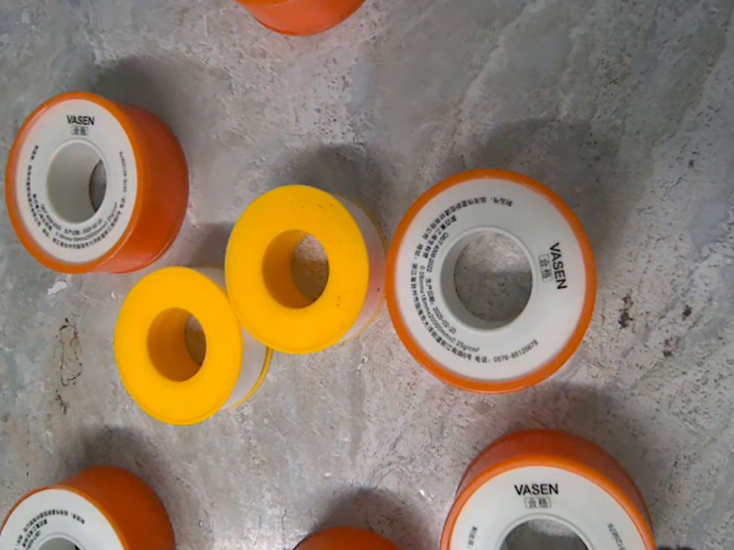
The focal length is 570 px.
**If the gripper drifted off the sealing tape at x=87, y=525 and ended up over the yellow roll at x=289, y=213, which way did it drift, left or right?**
Right

**After a horizontal mirror of the image, is the yellow roll at x=289, y=213 found to the left or right of the round orange spool at x=82, y=136?**
Left

**If you convert top-origin pixel y to y-up coordinates using y' = height - y, which has the larger y', the sealing tape at x=87, y=525 or the round orange spool at x=82, y=136?**
The round orange spool

**Reading the photo as a north-up map, which of the sealing tape at x=87, y=525 or the round orange spool at x=82, y=136 would you reach first when walking in from its northern edge?**
The round orange spool

